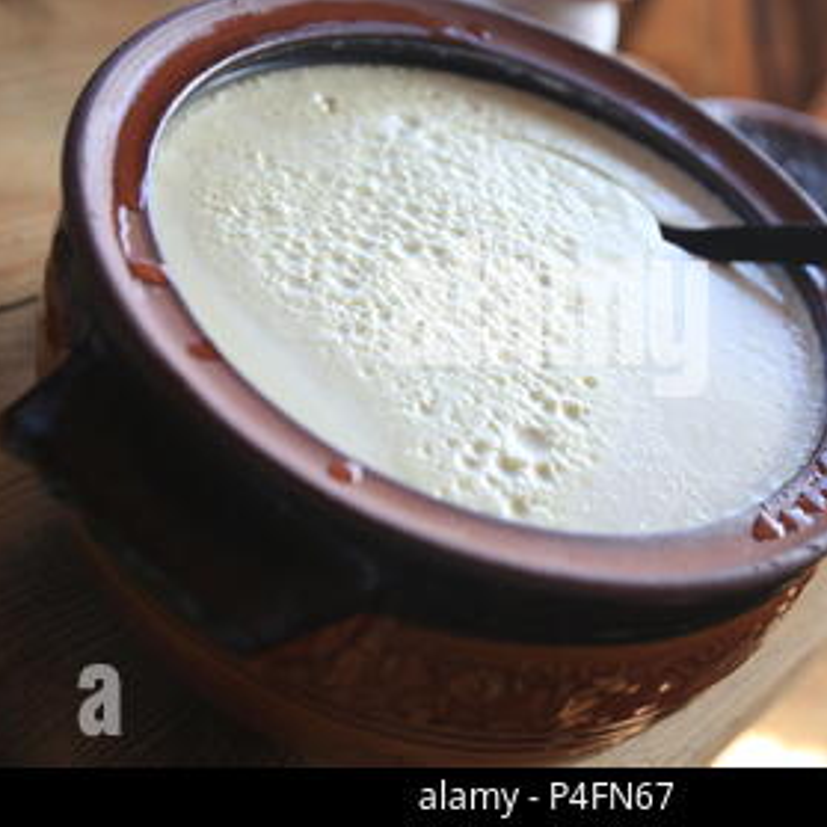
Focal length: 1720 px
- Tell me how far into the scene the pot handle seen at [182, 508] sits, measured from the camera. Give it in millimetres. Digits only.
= 515
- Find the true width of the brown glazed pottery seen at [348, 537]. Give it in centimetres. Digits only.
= 25
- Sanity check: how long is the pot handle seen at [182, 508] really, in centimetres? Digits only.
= 11
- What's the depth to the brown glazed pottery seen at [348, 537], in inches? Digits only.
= 20
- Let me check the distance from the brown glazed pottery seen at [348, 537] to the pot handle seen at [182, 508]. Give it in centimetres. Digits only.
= 5
